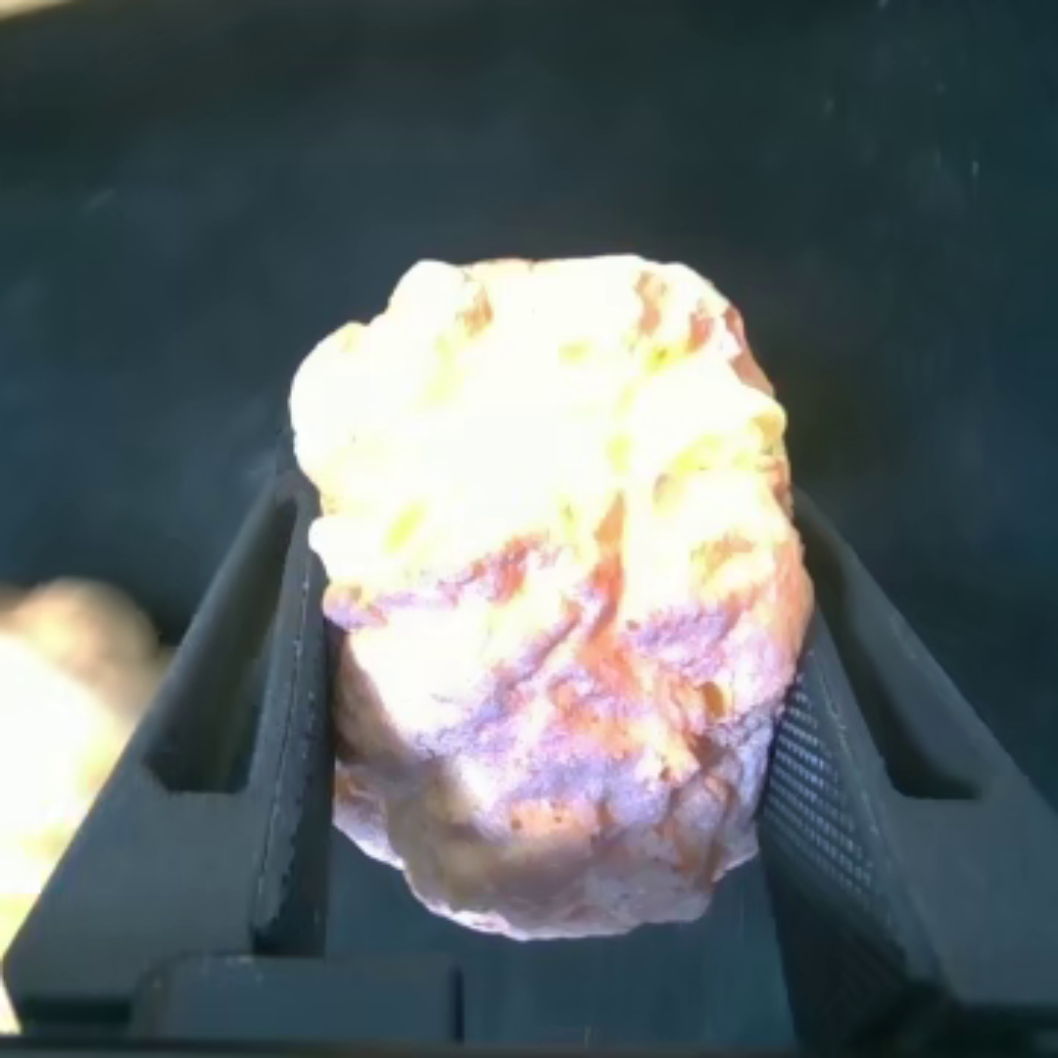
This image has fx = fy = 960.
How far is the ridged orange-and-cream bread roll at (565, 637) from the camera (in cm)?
10.1
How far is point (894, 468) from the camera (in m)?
0.176
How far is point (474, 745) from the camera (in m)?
0.092
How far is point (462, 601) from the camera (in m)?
0.089
